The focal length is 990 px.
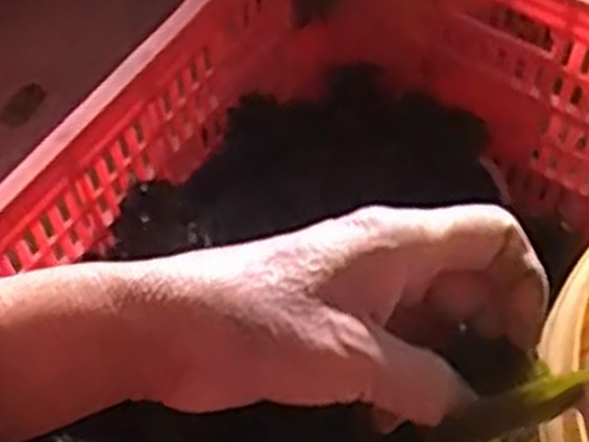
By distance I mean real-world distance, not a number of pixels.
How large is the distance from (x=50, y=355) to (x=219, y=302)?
0.179ft

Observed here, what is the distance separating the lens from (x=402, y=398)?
321 mm

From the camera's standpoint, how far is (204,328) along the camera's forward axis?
30.2 cm

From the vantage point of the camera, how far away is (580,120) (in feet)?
2.625

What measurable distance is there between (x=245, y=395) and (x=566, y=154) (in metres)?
0.572

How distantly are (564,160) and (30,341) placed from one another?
2.033 feet

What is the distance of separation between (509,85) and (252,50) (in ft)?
0.692

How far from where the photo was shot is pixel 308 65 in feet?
2.936

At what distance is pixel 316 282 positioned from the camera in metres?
0.316

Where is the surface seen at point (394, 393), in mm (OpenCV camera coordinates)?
(33, 56, 320)

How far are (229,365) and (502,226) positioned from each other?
0.345 ft

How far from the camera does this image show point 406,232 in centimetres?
32.8

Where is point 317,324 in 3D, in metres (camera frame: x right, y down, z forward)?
(0.007, 0.033, 0.310)

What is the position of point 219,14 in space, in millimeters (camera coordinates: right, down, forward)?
(-56, -151, 754)

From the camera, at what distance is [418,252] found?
12.98 inches

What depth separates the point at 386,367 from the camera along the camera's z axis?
314 mm

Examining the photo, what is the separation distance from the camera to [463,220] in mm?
336
